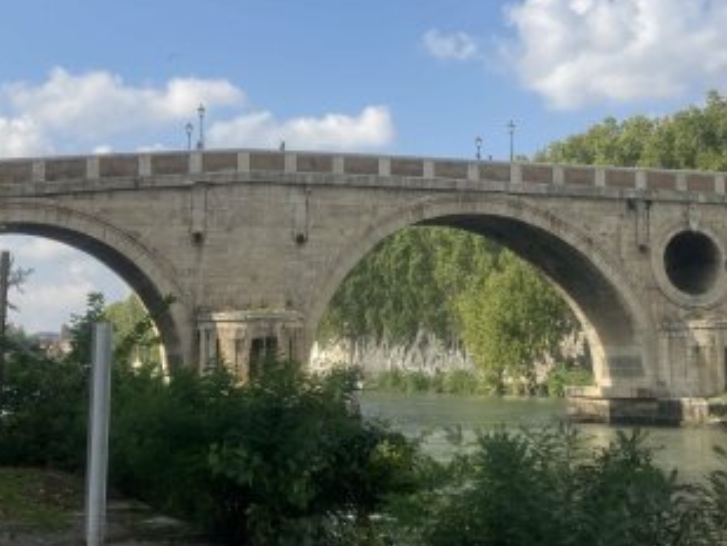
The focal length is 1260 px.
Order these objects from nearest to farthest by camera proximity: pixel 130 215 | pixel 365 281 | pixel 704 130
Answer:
pixel 130 215 → pixel 704 130 → pixel 365 281

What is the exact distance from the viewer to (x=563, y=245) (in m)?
36.3

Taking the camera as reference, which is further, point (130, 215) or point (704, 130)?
point (704, 130)

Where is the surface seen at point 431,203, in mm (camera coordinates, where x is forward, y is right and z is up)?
(34163, 1861, 1898)

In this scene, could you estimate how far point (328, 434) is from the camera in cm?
749

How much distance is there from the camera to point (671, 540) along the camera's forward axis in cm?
538

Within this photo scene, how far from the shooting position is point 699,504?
221 inches

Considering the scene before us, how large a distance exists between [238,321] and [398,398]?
116 feet

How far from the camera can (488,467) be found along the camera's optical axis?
18.8 ft

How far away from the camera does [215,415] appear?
26.7ft

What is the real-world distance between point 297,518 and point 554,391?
184 feet

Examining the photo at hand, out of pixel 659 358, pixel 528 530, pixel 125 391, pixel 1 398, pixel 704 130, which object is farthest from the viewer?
pixel 704 130

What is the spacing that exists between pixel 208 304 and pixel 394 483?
80.8ft

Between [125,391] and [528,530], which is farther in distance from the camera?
[125,391]

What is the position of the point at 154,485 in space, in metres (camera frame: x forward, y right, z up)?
(8.94, -1.45, -1.46)

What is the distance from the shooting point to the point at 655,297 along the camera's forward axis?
36.9 meters

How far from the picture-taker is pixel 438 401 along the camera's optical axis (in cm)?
6250

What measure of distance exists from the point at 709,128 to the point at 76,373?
158 ft

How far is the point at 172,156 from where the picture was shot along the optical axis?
31.6 metres

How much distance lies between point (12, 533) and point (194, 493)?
3.51 ft

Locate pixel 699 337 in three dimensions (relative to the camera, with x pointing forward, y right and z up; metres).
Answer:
(36.73, 9.79, -1.86)

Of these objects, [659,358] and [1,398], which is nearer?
[1,398]

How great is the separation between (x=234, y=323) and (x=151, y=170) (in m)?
4.30
